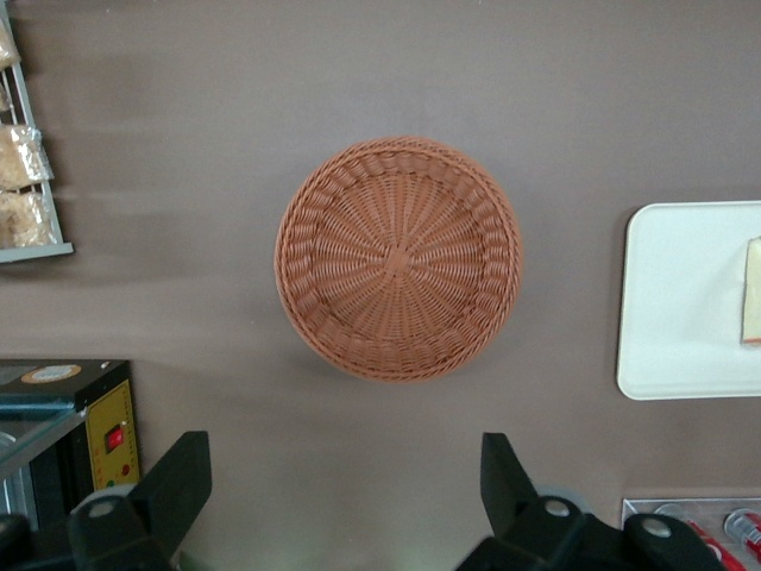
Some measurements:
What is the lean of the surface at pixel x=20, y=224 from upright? about 74°
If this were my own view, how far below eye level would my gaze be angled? about 80°
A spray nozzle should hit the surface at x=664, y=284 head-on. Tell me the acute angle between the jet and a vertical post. about 0°
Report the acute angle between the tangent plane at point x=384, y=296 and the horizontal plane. about 0°
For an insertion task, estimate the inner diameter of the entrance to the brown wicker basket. about 27.4cm
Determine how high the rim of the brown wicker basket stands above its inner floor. about 4.7cm
